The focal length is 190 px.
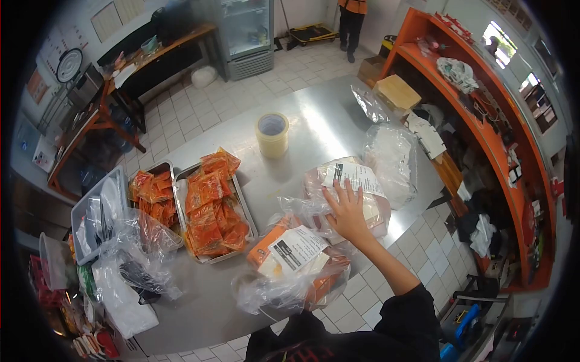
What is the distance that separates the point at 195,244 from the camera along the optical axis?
445mm

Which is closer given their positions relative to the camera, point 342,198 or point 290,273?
point 290,273

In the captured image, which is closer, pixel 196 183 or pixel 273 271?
pixel 273 271

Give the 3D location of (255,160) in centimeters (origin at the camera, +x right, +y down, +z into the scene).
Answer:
(-13.0, -5.4, 61.1)

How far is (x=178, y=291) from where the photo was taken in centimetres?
41.9

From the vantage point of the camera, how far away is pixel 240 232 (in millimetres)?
483

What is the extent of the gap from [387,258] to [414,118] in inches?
52.33

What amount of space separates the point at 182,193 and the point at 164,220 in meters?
0.112

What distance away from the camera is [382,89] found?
105.0cm

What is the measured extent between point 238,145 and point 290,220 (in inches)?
13.60

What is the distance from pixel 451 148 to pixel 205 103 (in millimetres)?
2619

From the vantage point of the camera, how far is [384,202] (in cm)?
48.2

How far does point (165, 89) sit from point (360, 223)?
2.530 metres

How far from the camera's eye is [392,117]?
729 millimetres

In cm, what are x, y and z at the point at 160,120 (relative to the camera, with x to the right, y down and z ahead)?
(-152.2, -64.4, 162.8)

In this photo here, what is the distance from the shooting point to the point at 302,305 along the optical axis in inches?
11.41

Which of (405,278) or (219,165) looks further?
(219,165)

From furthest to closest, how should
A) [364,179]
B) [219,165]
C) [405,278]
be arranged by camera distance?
[219,165] → [364,179] → [405,278]

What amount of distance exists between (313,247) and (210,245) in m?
0.291

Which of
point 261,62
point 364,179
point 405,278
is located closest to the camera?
point 405,278

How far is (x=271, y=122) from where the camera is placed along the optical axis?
57.0 centimetres

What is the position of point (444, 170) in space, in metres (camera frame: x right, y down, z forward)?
(1.170, -0.052, 1.105)

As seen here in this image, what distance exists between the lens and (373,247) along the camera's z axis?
358 millimetres
